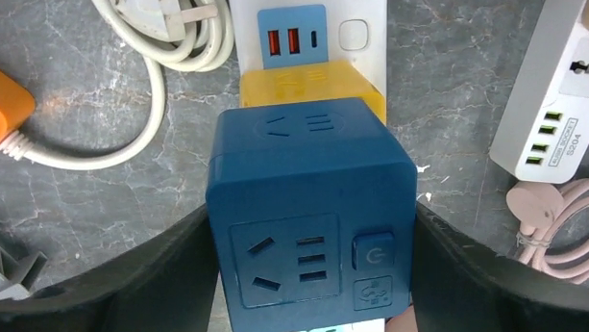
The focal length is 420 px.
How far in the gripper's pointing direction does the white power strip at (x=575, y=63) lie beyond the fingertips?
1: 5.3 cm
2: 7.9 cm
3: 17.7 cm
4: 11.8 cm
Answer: 4
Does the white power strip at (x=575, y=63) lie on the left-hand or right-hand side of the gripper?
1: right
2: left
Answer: 1
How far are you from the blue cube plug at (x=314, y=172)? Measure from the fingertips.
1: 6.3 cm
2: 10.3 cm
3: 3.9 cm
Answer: 3
